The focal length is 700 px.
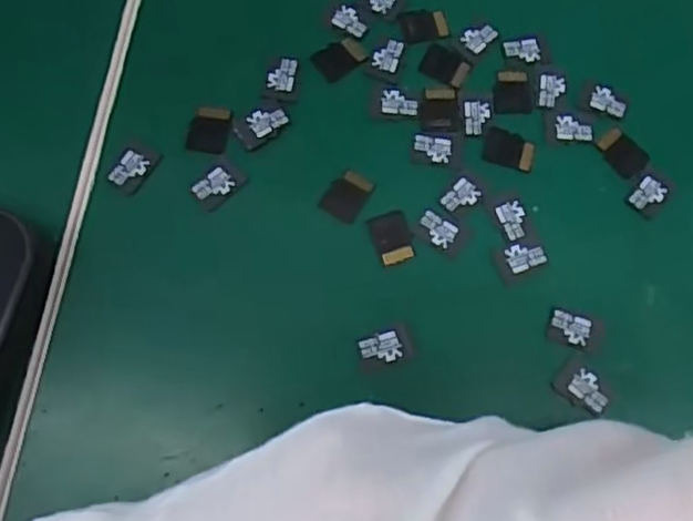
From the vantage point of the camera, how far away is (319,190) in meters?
0.204

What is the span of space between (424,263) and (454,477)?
9.0 centimetres

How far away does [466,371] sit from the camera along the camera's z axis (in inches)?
7.56

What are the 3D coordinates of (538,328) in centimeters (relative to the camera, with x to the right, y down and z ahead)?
(5.4, 1.9, 19.7)

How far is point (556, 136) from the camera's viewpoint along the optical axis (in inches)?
8.42

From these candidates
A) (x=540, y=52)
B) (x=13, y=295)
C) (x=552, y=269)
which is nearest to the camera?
(x=13, y=295)

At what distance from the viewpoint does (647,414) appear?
190 mm

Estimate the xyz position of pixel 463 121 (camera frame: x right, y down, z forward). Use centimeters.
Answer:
(3.5, -4.2, 21.3)

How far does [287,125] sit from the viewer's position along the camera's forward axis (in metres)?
0.209

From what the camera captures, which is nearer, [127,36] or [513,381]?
[513,381]

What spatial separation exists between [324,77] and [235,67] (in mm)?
27

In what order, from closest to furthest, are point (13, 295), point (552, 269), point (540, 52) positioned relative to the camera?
point (13, 295) < point (552, 269) < point (540, 52)

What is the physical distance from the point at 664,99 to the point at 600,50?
0.083 ft

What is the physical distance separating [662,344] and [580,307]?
0.024 metres

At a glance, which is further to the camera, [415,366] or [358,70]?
[358,70]

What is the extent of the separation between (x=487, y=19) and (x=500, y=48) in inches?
0.42

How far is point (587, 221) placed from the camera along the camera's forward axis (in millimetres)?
206

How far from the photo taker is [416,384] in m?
0.190

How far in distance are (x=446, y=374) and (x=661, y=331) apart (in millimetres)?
62

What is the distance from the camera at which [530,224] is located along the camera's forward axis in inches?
8.05

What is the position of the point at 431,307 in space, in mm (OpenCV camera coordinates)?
(24, 13, 196)

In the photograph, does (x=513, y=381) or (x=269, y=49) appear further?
(x=269, y=49)

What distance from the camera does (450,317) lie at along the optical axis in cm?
19.6
